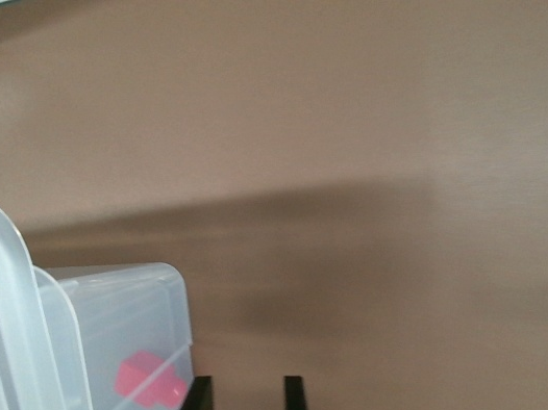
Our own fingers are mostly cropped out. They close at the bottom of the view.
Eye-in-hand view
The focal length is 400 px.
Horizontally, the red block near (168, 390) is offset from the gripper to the left.
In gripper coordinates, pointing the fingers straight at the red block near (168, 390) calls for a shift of 0.073 metres to the left and 0.073 metres down.
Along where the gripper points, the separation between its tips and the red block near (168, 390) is 0.157 metres.
